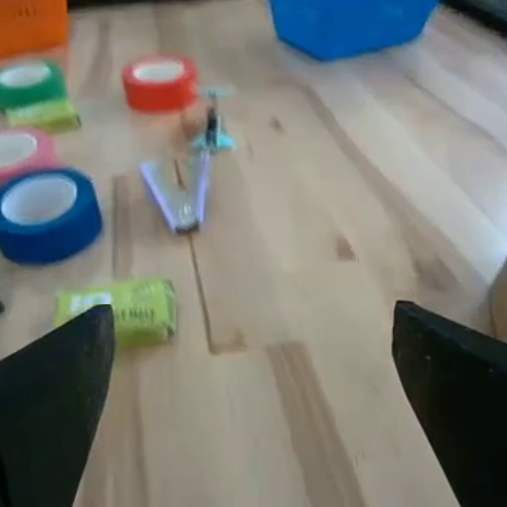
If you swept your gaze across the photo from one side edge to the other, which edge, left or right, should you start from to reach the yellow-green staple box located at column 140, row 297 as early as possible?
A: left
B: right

A: left

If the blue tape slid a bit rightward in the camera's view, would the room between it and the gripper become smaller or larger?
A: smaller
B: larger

A: smaller

